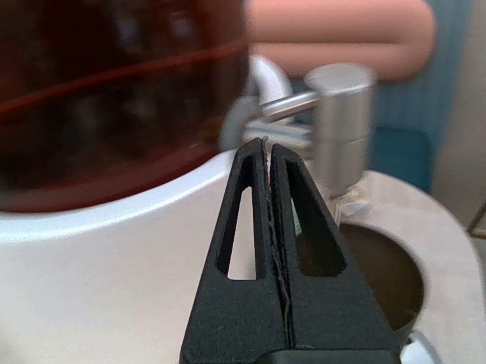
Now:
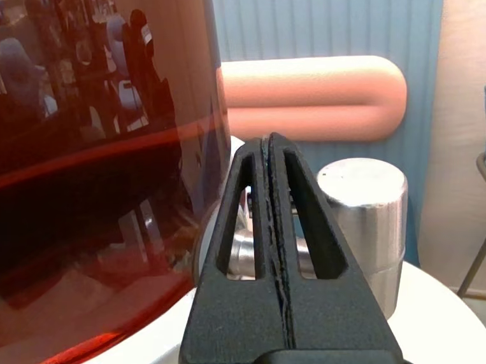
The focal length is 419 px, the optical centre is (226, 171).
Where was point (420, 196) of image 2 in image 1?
[439, 137]
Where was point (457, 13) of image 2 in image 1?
out of view
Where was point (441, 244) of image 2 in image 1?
[455, 185]
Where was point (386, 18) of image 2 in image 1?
out of view
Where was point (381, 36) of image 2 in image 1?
out of view
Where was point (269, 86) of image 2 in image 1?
[296, 22]
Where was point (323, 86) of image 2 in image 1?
[351, 23]
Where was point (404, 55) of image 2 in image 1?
out of view
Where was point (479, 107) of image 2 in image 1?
out of view
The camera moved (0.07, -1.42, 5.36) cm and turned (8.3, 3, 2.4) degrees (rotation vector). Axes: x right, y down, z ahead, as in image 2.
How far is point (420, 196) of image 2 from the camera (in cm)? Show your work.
Match in image 1: (439, 137)
Lens distortion: small
Without the rotation = (439, 137) rotated by (-8.3, -3, -2.4) degrees = (411, 190)
Disparity in x = 411 - 420 = -9 px, too small to triangulate
Depth ≈ 107.1 cm
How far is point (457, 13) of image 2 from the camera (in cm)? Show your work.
Match in image 1: out of view, so can't triangulate
Depth ≈ 86.7 cm
